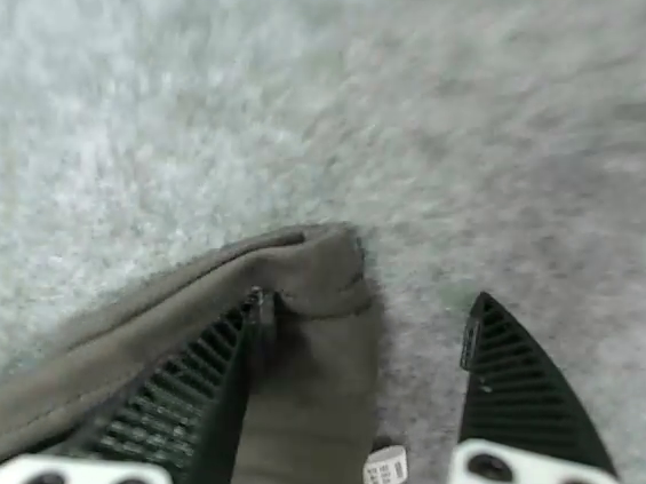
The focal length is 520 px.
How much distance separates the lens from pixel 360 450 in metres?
0.136

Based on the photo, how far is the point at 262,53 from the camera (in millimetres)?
98

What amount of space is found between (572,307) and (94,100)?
11.5 cm

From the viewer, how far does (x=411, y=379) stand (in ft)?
0.439

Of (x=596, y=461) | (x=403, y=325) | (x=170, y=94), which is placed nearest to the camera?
(x=596, y=461)

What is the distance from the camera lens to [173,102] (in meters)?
0.101

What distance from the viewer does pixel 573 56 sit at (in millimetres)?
101

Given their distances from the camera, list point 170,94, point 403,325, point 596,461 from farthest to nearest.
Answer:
point 403,325 > point 170,94 > point 596,461

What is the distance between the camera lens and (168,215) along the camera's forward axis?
0.365ft

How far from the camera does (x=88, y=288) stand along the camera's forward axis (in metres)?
0.118

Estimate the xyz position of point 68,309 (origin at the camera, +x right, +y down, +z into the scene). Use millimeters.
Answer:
(-60, 16, 120)

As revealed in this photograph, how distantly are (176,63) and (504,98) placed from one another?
0.212 ft

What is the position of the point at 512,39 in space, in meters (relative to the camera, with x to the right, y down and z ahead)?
(0.036, -0.038, 0.100)

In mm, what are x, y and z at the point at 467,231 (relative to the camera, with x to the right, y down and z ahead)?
(32, -2, 116)

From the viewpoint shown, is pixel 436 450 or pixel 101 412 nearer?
pixel 101 412

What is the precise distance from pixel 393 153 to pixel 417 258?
0.025 meters

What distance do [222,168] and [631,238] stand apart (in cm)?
9.1

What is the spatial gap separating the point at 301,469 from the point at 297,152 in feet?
0.267

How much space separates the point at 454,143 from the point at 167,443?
0.077 meters

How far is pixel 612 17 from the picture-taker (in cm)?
9.9

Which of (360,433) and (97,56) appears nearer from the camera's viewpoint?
(97,56)

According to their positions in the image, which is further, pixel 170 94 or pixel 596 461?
pixel 170 94

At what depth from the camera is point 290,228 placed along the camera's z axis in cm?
11.3
